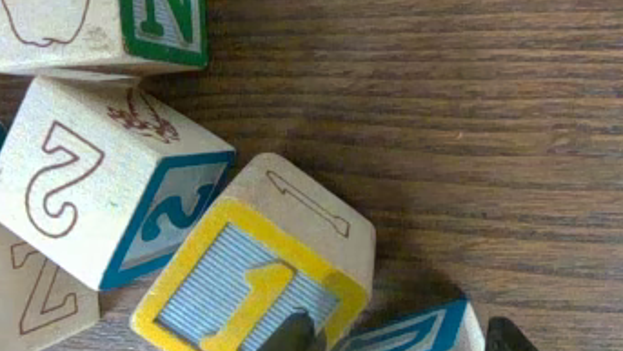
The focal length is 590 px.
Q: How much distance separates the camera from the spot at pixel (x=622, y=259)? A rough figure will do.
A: 11 centimetres
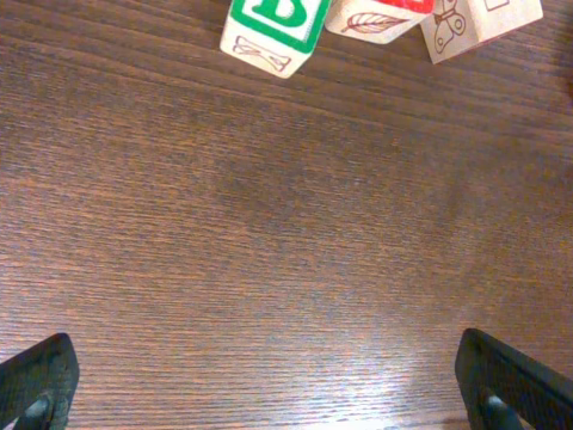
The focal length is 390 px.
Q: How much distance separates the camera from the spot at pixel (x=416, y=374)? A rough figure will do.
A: 18 centimetres
